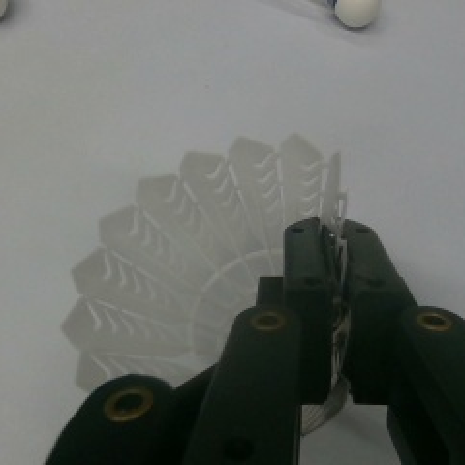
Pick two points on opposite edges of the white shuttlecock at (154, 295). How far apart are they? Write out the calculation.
True size ≈ 13.8 cm
Edges: (78, 382), (294, 136)
Size in pixels = √((294 − 78)² + (382 − 136)²) = 327 px
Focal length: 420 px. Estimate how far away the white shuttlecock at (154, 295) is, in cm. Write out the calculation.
Depth = focal length × true size ÷ size in pixels = 420 × 13.8 ÷ 327 = 17.7 cm
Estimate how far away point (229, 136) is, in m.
0.205
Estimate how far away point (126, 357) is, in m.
0.152
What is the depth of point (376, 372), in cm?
8.0
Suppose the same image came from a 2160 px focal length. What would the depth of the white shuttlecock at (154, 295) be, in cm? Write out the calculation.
Depth = focal length × true size ÷ size in pixels = 2160 × 13.8 ÷ 327 = 91.2 cm
